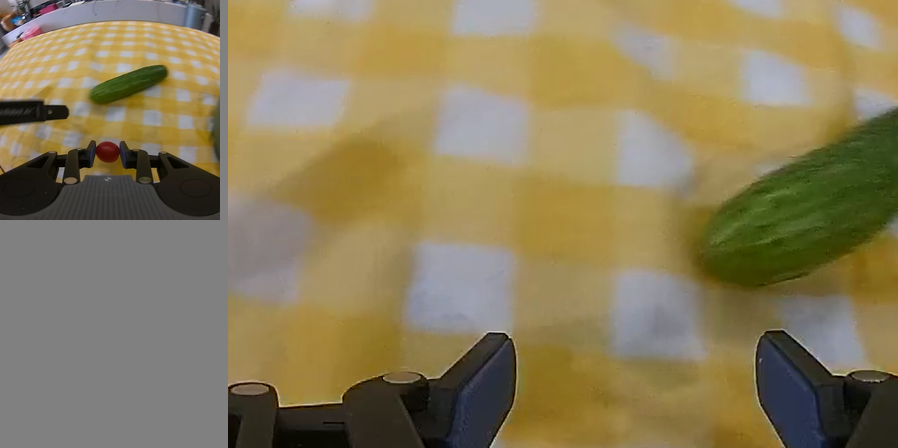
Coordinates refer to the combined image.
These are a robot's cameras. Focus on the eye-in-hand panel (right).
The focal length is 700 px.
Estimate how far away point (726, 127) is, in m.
0.270
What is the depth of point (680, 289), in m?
0.222
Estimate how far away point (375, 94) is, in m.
0.217
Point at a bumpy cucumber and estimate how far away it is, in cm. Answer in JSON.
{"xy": [829, 192], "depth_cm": 22.6}
